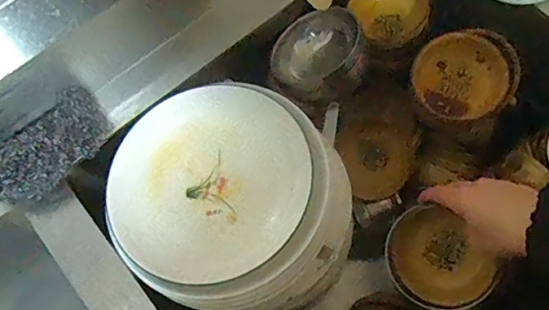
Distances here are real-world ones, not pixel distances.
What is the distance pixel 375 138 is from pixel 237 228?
0.751ft

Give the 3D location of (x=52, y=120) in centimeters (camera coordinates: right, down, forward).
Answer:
(-21.2, -3.3, 47.5)

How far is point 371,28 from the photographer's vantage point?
650mm

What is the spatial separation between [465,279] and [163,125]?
0.361 meters

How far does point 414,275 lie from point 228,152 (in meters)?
0.245

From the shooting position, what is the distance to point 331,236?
0.524m

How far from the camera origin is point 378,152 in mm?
619

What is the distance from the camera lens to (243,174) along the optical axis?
1.673ft

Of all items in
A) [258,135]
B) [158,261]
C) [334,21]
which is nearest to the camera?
[158,261]

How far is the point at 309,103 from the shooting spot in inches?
23.61

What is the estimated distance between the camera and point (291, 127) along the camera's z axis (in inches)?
19.58

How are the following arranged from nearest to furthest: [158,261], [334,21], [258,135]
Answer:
[158,261]
[258,135]
[334,21]

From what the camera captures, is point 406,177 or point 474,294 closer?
point 474,294

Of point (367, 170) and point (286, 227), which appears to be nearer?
point (286, 227)

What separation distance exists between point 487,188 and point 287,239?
19.1 cm

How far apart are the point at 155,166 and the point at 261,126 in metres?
0.121

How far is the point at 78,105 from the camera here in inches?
19.46

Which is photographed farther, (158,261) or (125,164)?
(125,164)

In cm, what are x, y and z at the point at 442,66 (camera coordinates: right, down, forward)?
(19.5, -10.2, 57.5)

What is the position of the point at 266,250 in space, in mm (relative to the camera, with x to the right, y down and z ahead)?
(-7, 89, 464)

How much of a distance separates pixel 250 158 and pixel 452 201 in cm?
20.1

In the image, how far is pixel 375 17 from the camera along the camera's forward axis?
0.646 metres

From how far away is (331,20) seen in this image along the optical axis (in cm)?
58.8
